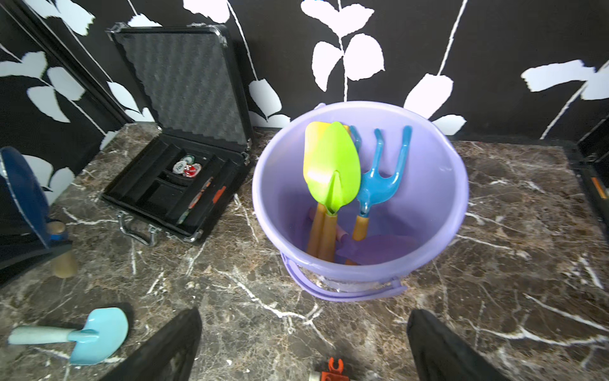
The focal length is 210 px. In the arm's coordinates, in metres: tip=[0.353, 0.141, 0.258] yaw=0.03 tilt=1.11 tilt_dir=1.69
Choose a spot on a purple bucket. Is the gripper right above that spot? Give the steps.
Purple bucket: at (423, 203)
Spot straight below the gripper: (335, 350)
Gap right in the picture ~ 0.125 m
Gap up in the picture ~ 0.133 m
Picture right, in the arm's axes = (cos(yaw), sin(yaw)) = (cos(0.03), sin(0.03)) = (1.000, 0.030)
Picture up, in the arm's axes = (-sin(yaw), cos(yaw)) = (-0.030, 1.000)
Move = gap right * picture right + gap up * picture up = 0.125 * (1.000, 0.030) + 0.133 * (-0.030, 1.000) = (0.121, 0.137) m
Target = tip + move = (0.353, 0.141) + (0.121, 0.137) = (0.474, 0.278) m
Length of the move = sqrt(0.121**2 + 0.137**2) = 0.183 m
Lined up (within 0.02 m)? 0.183 >= 0.02, so no
